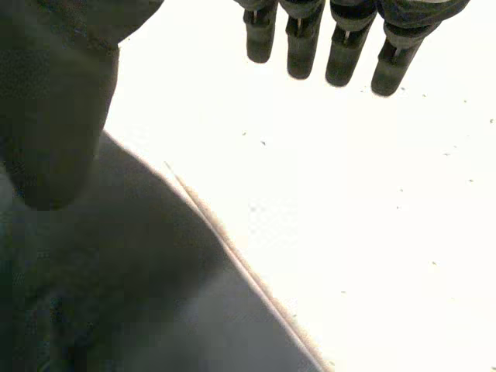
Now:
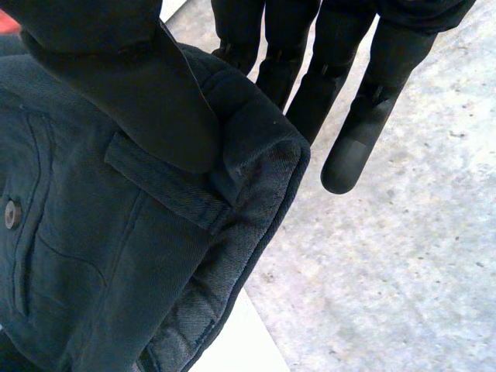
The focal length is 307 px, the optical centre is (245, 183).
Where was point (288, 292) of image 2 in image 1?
[277, 226]
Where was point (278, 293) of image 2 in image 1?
[264, 229]
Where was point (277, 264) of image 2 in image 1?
[259, 192]
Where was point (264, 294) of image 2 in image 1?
[246, 233]
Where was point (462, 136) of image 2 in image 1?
out of view
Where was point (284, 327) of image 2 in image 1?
[277, 272]
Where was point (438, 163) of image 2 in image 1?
[461, 26]
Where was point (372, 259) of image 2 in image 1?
[384, 165]
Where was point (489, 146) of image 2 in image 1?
out of view
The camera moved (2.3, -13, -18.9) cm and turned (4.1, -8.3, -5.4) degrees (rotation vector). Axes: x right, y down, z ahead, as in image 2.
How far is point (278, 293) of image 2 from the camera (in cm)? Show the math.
Same point in image 1: (264, 229)
Lens distortion: small
Without the rotation = (264, 229) rotated by (-4.1, 8.3, 5.4) degrees = (304, 257)
Disparity in y = 257 − 293 = -36 px
Pixels from centre = 257 − 183 = 74 px
Depth = (focal length × move down − pixels from centre × move ahead) / disparity = (307 × (-13) − 74 × (-18.9)) / (-36) = (-3991 − (-1398.6)) / (-36) = -2592.4 / (-36) = 72.0 cm
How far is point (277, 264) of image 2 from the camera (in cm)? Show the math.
Same point in image 1: (259, 192)
Lens distortion: small
Without the rotation = (259, 192) rotated by (-4.1, 8.3, 5.4) degrees = (302, 218)
Disparity in y = 218 − 264 = -46 px
Pixels from centre = 218 − 183 = 35 px
Depth = (focal length × move down − pixels from centre × move ahead) / disparity = (307 × (-13) − 35 × (-18.9)) / (-46) = (-3991 − (-661.5)) / (-46) = -3329.5 / (-46) = 72.4 cm
